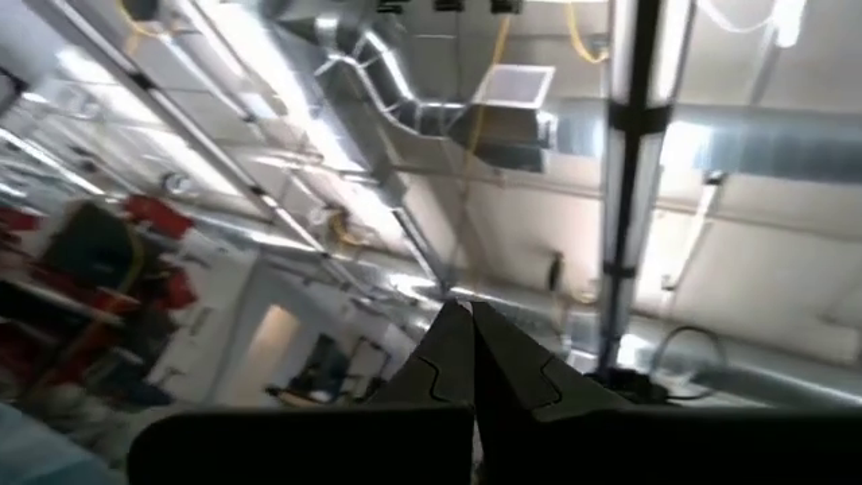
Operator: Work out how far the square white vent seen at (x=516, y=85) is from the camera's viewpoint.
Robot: 7.9 feet
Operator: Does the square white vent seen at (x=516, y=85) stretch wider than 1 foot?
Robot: nope
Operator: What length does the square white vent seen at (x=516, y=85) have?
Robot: 1.2 feet
